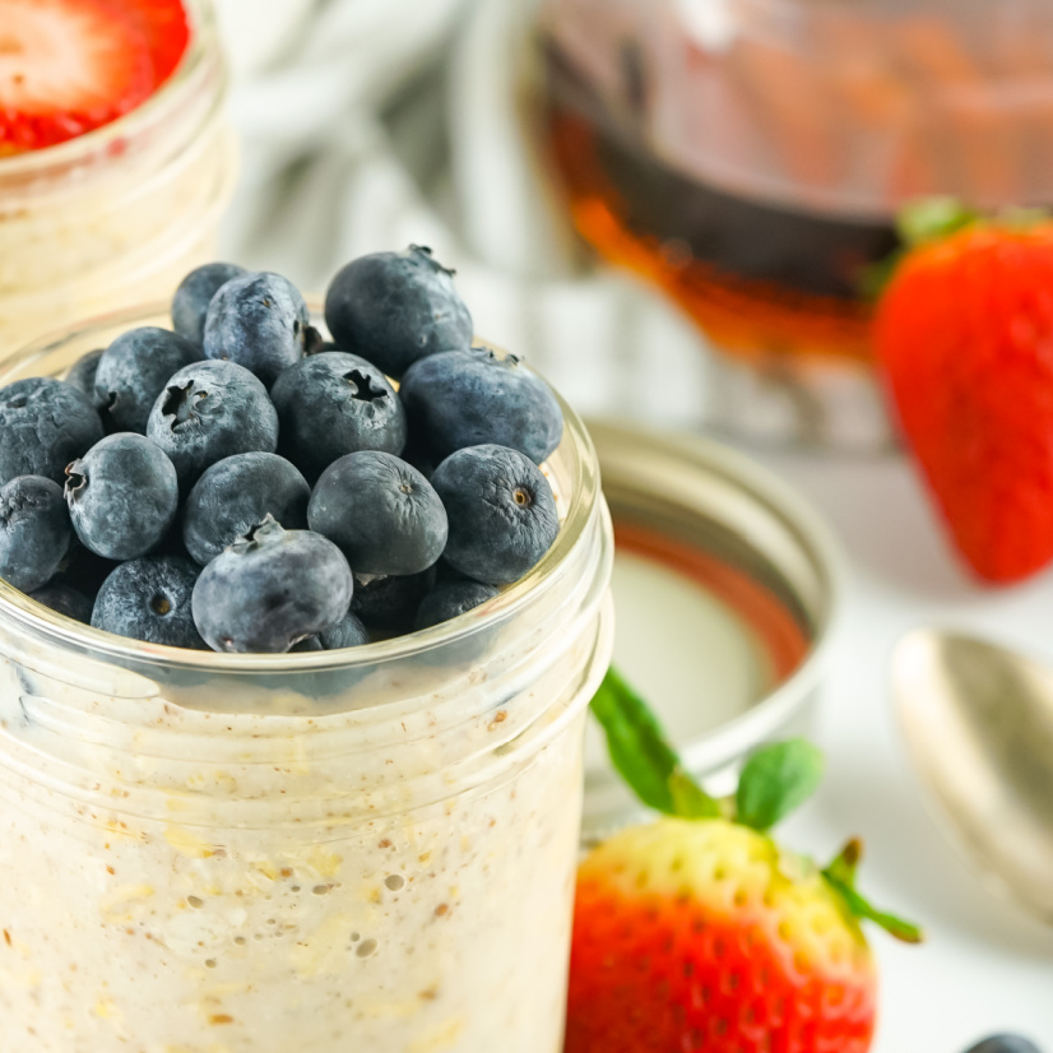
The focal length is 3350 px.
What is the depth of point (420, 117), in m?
0.566
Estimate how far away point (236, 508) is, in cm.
30.4
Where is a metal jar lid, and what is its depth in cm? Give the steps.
Pixel: (733, 575)
Edges: (709, 440), (724, 792)
Size in pixels = sqrt((724 - 709)**2 + (792 - 440)**2) = 352 px
Physical size ~ 4.8 cm
Distance = focal length * physical size / size in pixels = 3350 * 4.8 / 352 = 45.7 cm
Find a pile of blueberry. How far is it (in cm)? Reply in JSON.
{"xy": [270, 468], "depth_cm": 30.5}
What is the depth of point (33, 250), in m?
0.383
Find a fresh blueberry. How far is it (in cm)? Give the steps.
Pixel: (477, 407)
Edges: (400, 399), (562, 414)
Size in pixels = sqrt((562 - 400)**2 + (414 - 399)**2) = 163 px
Physical size ~ 1.5 cm
Distance = focal length * physical size / size in pixels = 3350 * 1.5 / 163 = 30.8 cm
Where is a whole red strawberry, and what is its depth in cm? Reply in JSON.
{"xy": [701, 994], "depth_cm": 36.2}
